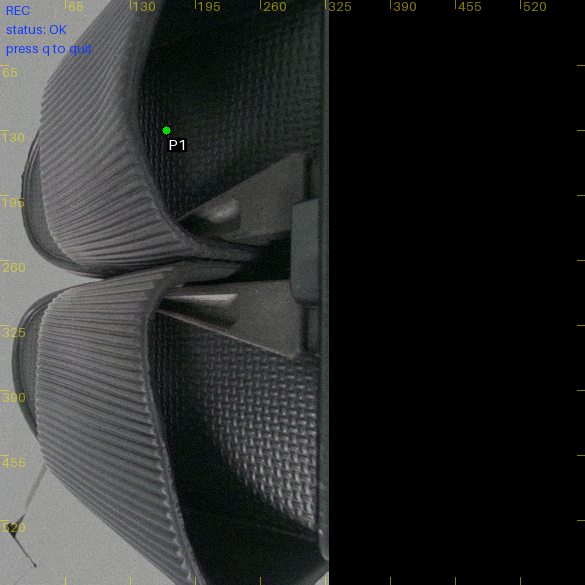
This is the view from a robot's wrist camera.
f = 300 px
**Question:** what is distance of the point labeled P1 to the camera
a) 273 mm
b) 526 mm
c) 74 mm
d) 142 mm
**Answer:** d)

